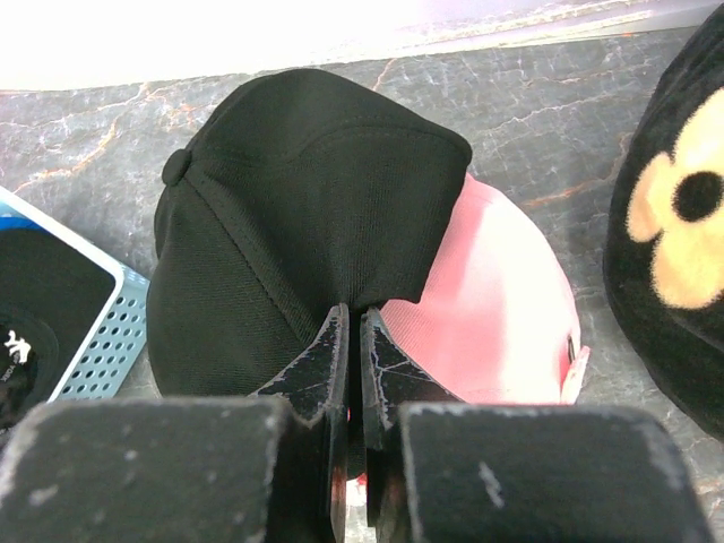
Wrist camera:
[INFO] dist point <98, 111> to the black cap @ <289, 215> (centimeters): 50
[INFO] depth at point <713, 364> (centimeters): 23
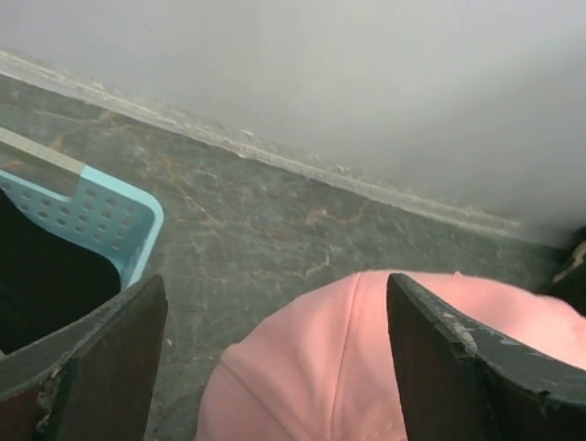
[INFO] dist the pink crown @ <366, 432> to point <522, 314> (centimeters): 8
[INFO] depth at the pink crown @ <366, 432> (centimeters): 18
